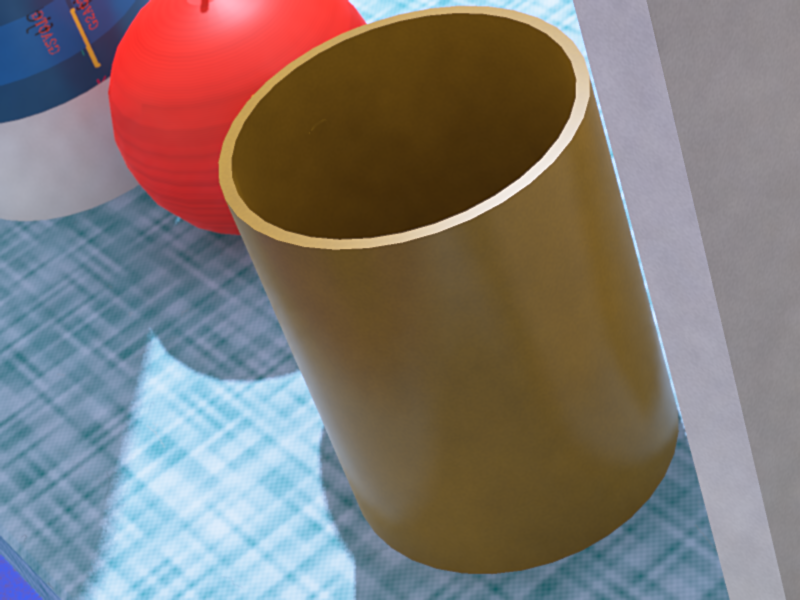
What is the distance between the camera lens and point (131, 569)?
0.503 m

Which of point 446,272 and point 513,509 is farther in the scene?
point 513,509

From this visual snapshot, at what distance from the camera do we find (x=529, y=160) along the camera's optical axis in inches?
18.94

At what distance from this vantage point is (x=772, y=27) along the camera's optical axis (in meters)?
0.341

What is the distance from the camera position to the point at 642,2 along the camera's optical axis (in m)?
0.312

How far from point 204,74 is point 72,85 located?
3.07 inches

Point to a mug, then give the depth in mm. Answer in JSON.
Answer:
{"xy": [471, 319], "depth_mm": 414}

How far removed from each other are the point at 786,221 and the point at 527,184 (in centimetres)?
6.0

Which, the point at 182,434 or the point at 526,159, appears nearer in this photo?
the point at 526,159

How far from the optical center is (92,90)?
60.7 cm

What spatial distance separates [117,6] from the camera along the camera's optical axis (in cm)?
60.4

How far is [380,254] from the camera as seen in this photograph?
15.80 inches

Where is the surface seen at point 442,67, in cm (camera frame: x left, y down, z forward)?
(-1.0, -5.6, 46.9)

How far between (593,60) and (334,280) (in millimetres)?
99

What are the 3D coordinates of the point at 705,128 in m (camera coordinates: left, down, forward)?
(-0.053, -0.030, 0.335)

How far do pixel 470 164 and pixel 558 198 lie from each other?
0.268 ft

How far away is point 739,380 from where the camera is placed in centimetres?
36.8

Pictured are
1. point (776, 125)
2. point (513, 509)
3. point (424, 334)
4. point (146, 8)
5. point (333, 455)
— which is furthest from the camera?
point (146, 8)
